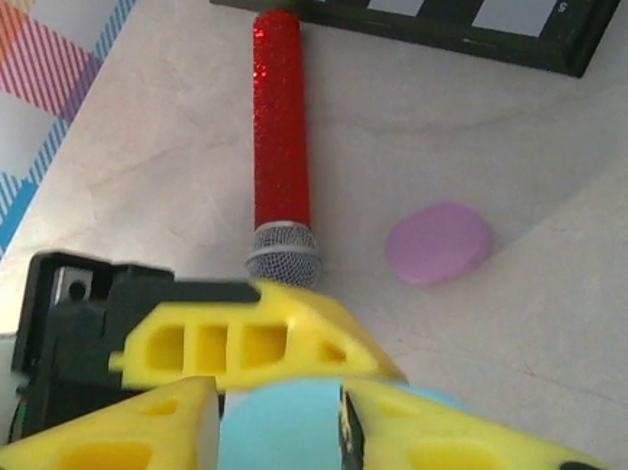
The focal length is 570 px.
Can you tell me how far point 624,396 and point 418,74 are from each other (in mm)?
231

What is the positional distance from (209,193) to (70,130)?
247 mm

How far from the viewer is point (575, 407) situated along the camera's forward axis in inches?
11.88

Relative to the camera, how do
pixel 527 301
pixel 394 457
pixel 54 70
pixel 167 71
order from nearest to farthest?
pixel 394 457, pixel 527 301, pixel 167 71, pixel 54 70

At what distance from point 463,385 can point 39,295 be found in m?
0.248

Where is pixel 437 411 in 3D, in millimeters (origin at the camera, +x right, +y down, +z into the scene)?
(16, 23, 79)

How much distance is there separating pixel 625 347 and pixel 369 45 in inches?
10.35

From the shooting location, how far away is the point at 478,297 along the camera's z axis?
0.340 m

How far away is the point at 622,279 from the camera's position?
0.305 m

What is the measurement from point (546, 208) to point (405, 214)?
8.4 cm

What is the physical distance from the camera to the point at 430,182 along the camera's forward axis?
1.223 feet

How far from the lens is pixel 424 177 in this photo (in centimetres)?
37.6

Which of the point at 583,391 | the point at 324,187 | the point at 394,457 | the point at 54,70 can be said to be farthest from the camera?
the point at 54,70

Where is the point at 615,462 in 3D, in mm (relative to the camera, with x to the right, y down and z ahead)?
(142, 107, 288)

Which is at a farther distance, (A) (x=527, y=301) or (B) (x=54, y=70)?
(B) (x=54, y=70)

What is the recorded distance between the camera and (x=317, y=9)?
42.6 cm

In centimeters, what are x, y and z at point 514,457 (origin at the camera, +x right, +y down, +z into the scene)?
(2.3, 2.5, 6.9)

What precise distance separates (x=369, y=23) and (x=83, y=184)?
0.343 m

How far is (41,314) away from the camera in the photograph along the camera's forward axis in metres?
0.153

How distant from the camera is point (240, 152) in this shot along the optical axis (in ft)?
1.532

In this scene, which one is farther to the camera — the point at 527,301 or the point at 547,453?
the point at 527,301

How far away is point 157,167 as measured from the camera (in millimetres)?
519
